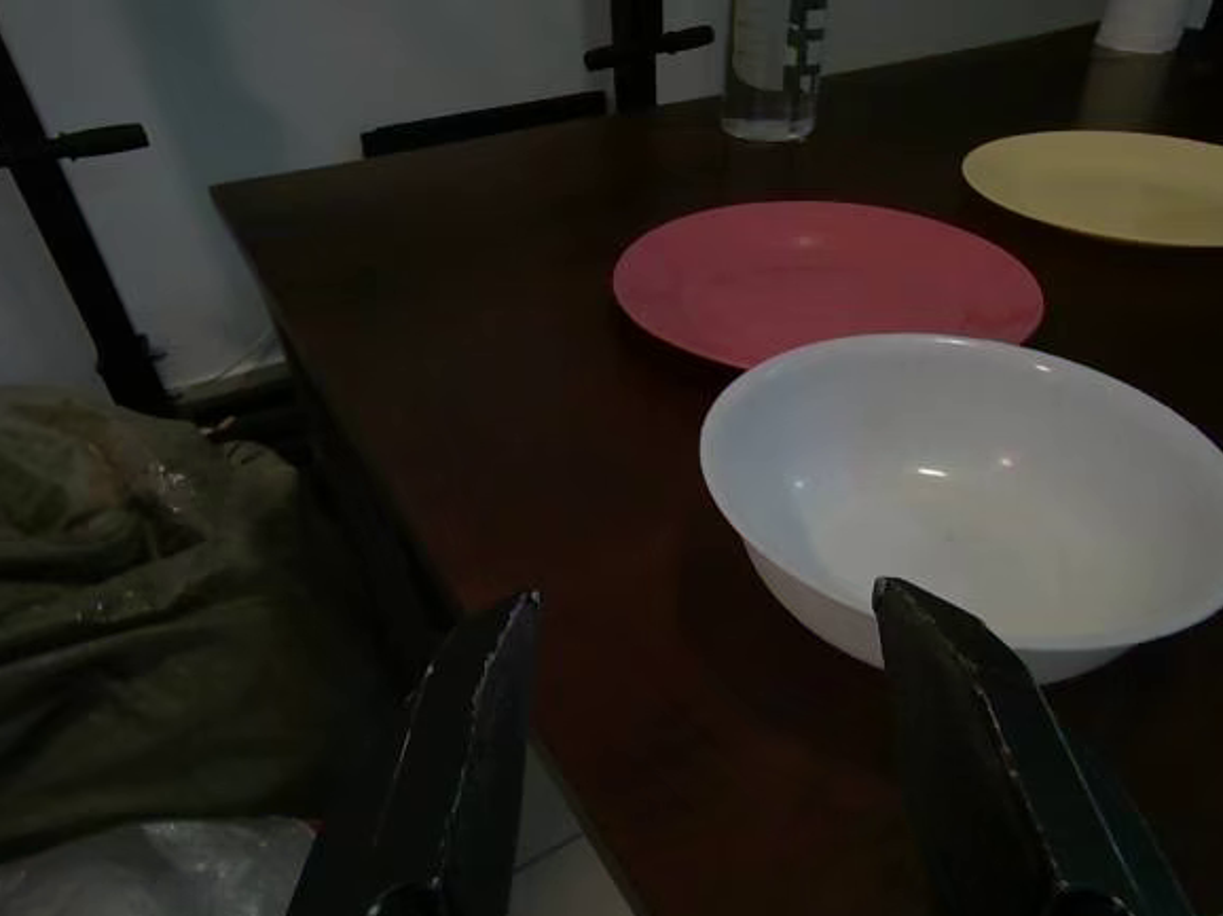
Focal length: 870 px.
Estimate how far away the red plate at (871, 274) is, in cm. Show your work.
Real size ≈ 20.8 cm
Edges: (617, 296), (1019, 262)
Apparent size = √((1019 - 617)² + (296 - 262)²) = 403 px
Distance from the camera = focal length × real size / apparent size = 870 × 20.8 / 403 = 44.9 cm
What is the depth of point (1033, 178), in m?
0.582
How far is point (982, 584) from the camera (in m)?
0.273
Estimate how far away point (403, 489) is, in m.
0.333
